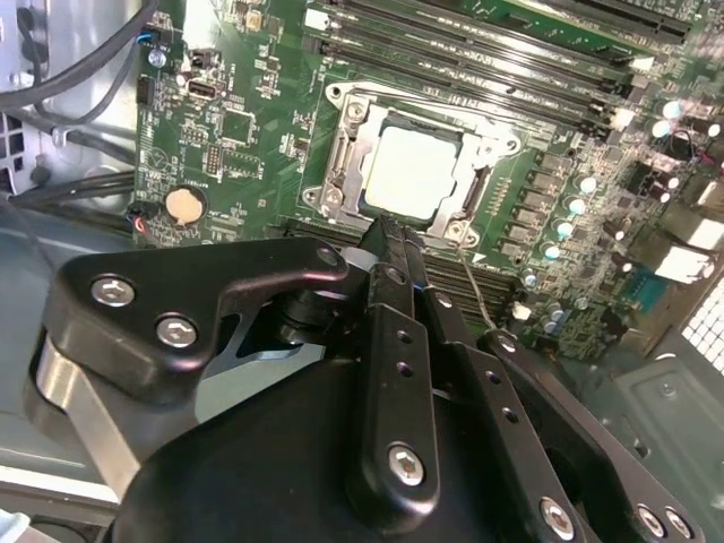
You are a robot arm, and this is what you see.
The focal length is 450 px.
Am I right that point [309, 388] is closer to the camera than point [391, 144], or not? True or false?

True

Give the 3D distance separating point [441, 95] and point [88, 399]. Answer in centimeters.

About 20.3 cm

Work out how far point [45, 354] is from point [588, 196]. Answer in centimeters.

About 25.2 cm

